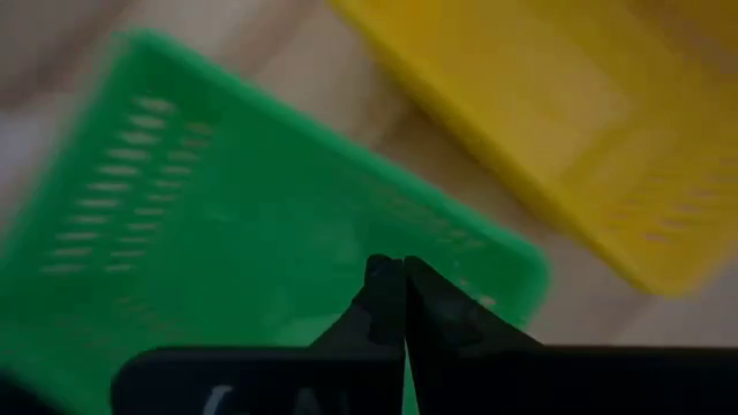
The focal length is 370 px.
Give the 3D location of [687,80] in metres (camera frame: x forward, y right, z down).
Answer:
(0.166, 0.142, -0.059)

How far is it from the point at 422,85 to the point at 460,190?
0.181 ft

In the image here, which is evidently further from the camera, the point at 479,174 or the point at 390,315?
the point at 479,174

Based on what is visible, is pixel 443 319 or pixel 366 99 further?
pixel 366 99

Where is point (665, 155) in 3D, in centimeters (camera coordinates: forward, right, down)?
(16.6, 13.2, -2.5)

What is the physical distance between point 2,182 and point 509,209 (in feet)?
0.814

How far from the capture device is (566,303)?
6.64 inches

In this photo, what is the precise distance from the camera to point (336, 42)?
175 mm

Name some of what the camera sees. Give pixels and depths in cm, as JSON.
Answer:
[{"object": "yellow basket", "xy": [554, 105], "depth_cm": 16.8}, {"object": "green basket", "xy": [232, 243], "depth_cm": 18.0}]

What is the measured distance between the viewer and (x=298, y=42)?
0.177 m

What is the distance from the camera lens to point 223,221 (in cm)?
17.9

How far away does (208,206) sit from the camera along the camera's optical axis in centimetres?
17.8

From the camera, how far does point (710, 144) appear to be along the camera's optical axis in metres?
0.165

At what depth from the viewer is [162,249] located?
18.0cm

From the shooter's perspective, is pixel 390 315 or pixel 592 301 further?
pixel 592 301

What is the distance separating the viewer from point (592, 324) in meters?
0.168

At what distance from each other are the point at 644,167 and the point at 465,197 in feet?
0.266
